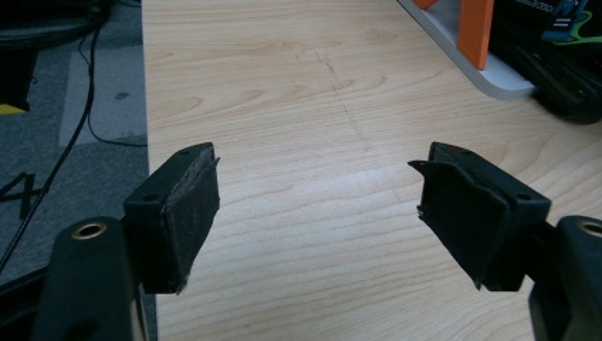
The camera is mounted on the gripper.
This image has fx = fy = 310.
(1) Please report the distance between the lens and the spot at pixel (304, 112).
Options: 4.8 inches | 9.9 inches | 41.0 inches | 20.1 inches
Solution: 9.9 inches
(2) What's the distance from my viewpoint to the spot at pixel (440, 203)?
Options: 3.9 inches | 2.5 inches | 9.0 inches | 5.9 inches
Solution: 3.9 inches
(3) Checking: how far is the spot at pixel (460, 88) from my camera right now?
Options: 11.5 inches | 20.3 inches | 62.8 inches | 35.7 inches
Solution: 11.5 inches
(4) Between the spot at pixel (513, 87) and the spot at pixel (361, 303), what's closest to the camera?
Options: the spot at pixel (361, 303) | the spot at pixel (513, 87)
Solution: the spot at pixel (361, 303)
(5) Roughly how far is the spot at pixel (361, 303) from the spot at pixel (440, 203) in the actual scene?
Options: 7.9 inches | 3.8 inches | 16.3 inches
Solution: 3.8 inches
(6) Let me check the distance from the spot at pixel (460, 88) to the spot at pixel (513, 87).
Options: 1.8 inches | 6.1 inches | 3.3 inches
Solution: 1.8 inches
